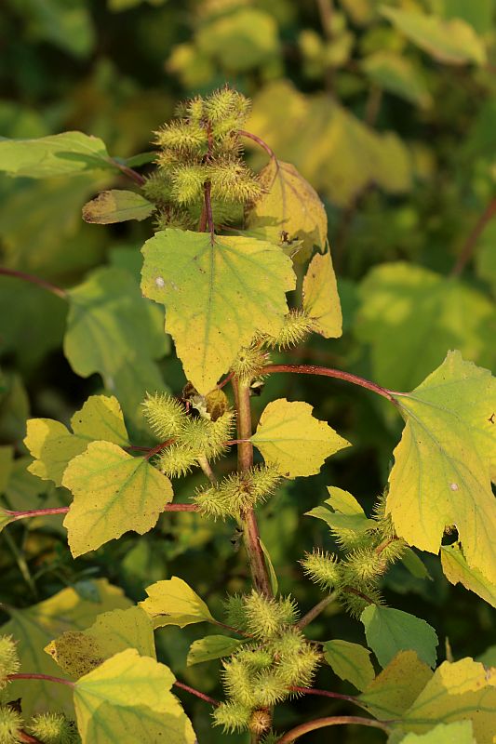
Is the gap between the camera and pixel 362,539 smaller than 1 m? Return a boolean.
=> true
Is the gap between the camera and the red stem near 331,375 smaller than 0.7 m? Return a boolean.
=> true
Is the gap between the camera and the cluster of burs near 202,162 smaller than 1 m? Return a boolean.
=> true
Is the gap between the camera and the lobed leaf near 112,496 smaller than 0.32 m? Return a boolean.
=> false
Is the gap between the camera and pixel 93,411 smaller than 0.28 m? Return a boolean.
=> false
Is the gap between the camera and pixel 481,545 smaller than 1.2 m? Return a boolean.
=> true
